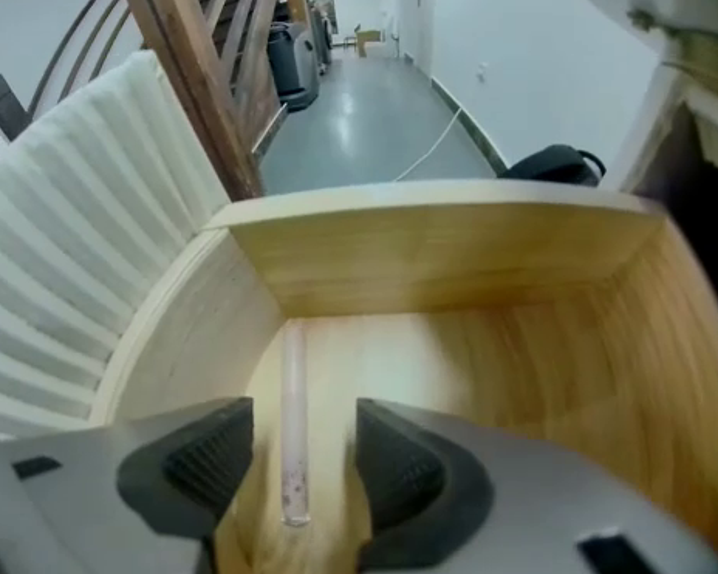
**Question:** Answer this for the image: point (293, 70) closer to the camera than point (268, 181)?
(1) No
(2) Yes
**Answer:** (1) No

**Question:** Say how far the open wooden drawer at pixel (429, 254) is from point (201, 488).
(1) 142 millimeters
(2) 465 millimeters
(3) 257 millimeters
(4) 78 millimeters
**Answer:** (1) 142 millimeters

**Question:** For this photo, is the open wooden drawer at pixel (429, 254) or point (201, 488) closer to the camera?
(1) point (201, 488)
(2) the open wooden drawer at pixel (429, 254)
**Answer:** (1) point (201, 488)

